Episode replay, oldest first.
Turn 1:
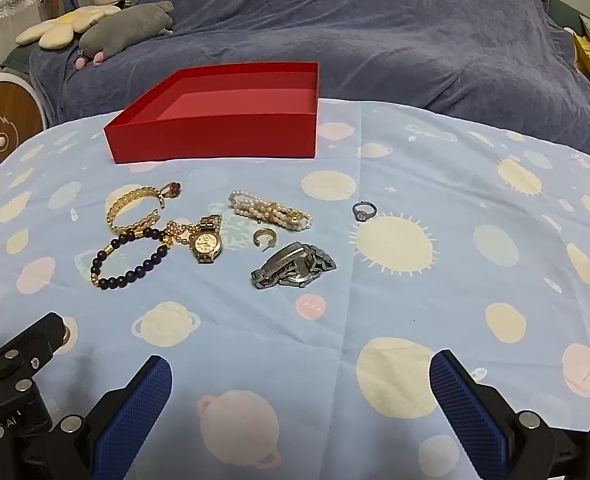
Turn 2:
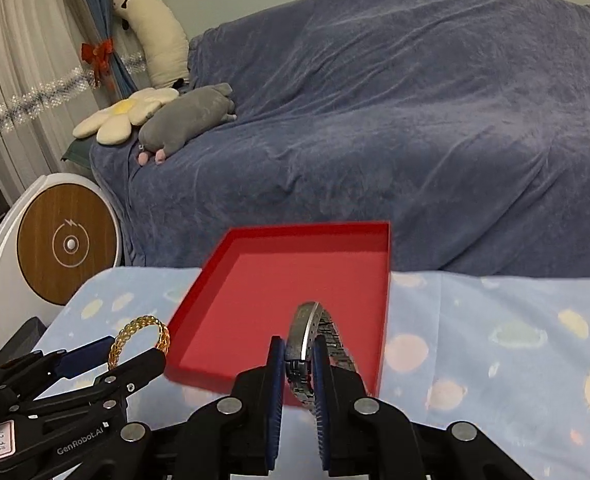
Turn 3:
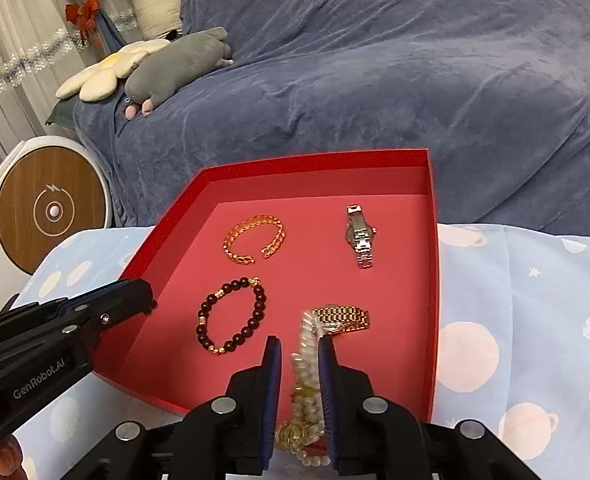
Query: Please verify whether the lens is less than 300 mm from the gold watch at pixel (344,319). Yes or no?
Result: yes
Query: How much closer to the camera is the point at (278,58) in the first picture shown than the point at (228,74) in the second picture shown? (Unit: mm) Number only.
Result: 545
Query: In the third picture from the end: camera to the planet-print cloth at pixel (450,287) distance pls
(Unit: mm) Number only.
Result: 203
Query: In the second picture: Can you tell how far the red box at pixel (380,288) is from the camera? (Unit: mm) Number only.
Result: 376
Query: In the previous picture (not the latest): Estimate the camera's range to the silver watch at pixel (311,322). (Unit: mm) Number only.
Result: 120
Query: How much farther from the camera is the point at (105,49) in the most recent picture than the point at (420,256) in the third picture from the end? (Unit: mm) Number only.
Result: 934
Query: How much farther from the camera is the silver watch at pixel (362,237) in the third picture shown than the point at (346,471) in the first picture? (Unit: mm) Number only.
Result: 125
